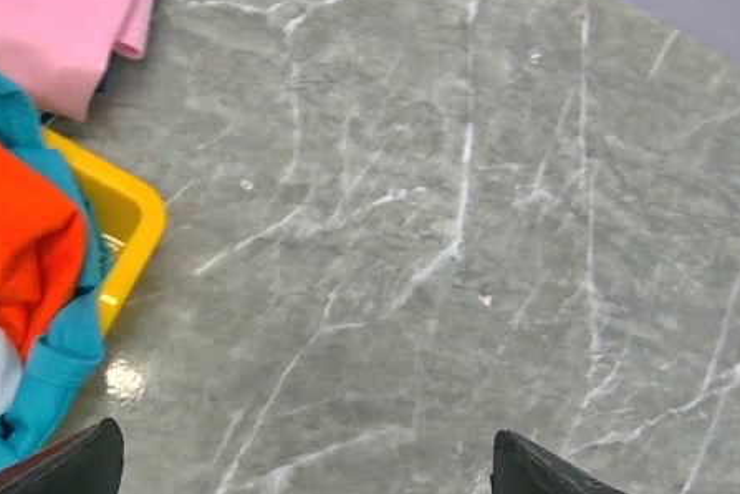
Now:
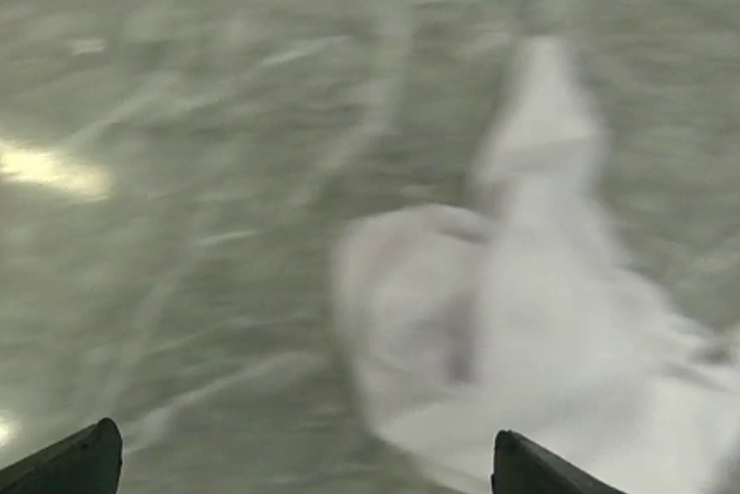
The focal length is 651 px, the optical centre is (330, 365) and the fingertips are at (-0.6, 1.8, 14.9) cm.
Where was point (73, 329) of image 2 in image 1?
[219, 392]
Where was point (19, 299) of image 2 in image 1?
[179, 364]
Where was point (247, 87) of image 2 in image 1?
[358, 218]
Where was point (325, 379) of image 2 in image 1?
[419, 450]
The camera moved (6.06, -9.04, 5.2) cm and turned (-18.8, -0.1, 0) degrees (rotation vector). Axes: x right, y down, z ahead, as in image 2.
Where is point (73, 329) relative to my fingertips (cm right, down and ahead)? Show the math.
In image 1: (219, 392)
Lens distortion: small
Without the rotation = (219, 392) rotated by (18.8, 0.1, 0) degrees = (216, 173)
Disparity in y = 173 - 329 = -156 px
Pixels from centre = 173 - 365 = -192 px
Depth = (focal length * move down - pixels from centre * move ahead) / disparity = (651 * (-9.04) - (-192) * 5.2) / (-156) = (-5885.04 - (-998.4)) / (-156) = -4886.64 / (-156) = 31.3 cm
Right of the camera = (x - centre x) * depth / focal length = (73 - 330) * 31.3 / 651 = -12.4 cm
Down from the camera = (y - centre y) * depth / focal length = (329 - 365) * 31.3 / 651 = -1.7 cm
From the fingertips = (right, down, depth) - fingertips = (-12.4, -1.7, 31.3) - (-0.6, 1.8, 14.9) = (-11.8, -3.5, 16.4) cm
Is that point where the fingertips would close? no
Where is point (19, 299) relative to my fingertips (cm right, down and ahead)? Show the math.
In image 1: (179, 364)
Lens distortion: small
Without the rotation = (179, 364) rotated by (18.8, 0.1, 0) degrees = (172, 142)
Disparity in y = 142 - 299 = -157 px
Pixels from centre = 142 - 365 = -223 px
Depth = (focal length * move down - pixels from centre * move ahead) / disparity = (651 * (-9.04) - (-223) * 5.2) / (-157) = (-5885.04 - (-1159.6)) / (-157) = -4725.44 / (-157) = 30.1 cm
Right of the camera = (x - centre x) * depth / focal length = (19 - 330) * 30.1 / 651 = -14.4 cm
Down from the camera = (y - centre y) * depth / focal length = (299 - 365) * 30.1 / 651 = -3.1 cm
From the fingertips = (right, down, depth) - fingertips = (-14.4, -3.1, 30.1) - (-0.6, 1.8, 14.9) = (-13.8, -4.9, 15.2) cm
Is that point where the fingertips would close? no
